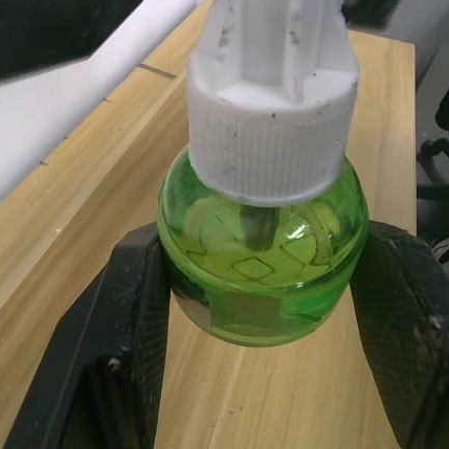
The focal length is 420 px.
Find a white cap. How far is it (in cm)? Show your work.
Location: (273, 69)
Endpoints: (188, 76), (357, 76)
Apparent size = 357 − 188 = 169 px
True size ≈ 2.3 cm
Distance = focal length × true size ÷ apparent size = 420 × 2.3 ÷ 169 = 5.7 cm
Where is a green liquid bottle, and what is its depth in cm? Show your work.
Location: (260, 275)
Endpoints: (162, 244), (357, 258)
Apparent size = √((357 − 162)² + (258 − 244)²) = 196 px
True size ≈ 3.6 cm
Distance = focal length × true size ÷ apparent size = 420 × 3.6 ÷ 196 = 7.7 cm
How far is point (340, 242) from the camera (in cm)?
7.3
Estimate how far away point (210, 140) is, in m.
0.060
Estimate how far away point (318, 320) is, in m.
0.082
